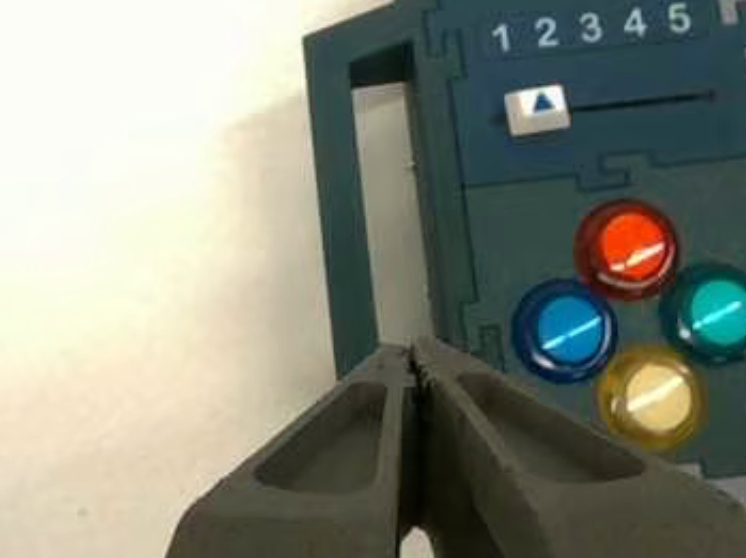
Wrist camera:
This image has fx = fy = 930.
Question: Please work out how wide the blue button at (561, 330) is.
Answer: 31mm

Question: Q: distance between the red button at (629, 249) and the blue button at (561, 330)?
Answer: 34mm

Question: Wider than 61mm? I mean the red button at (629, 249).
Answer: no

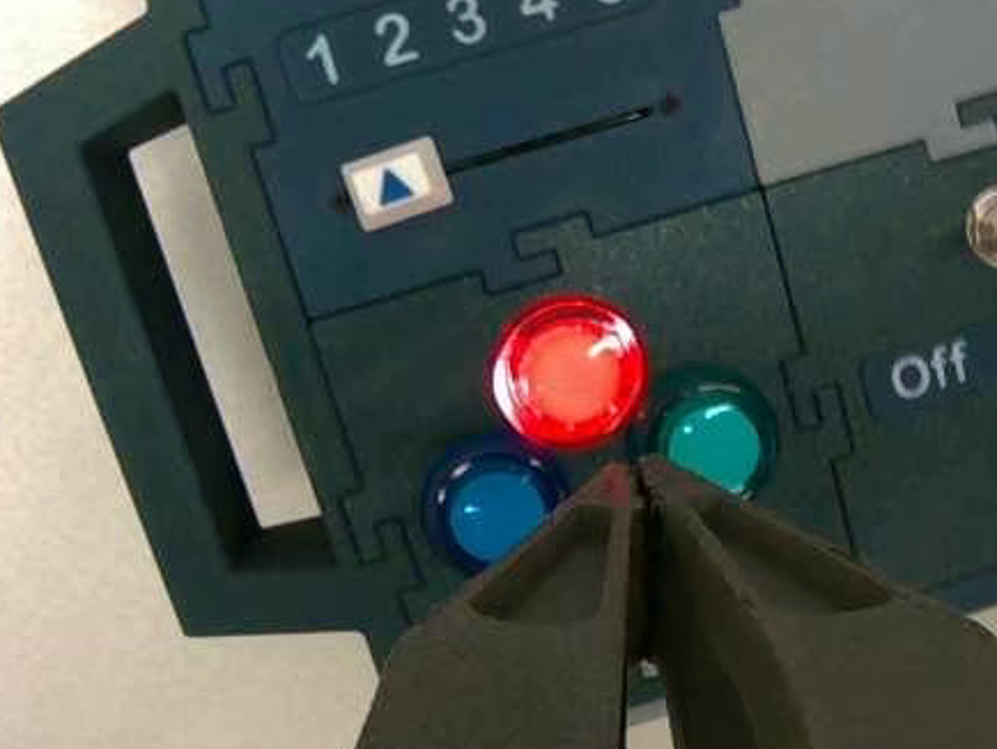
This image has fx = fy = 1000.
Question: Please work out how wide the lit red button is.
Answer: 34mm

